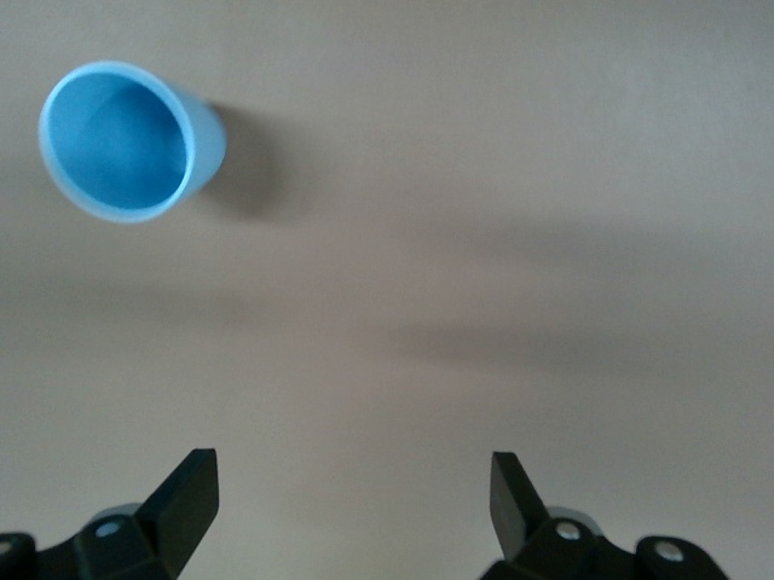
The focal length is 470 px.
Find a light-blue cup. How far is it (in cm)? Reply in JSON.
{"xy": [130, 144], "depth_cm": 31.1}
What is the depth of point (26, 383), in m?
0.404
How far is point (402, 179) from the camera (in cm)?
36.0
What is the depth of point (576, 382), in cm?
42.5
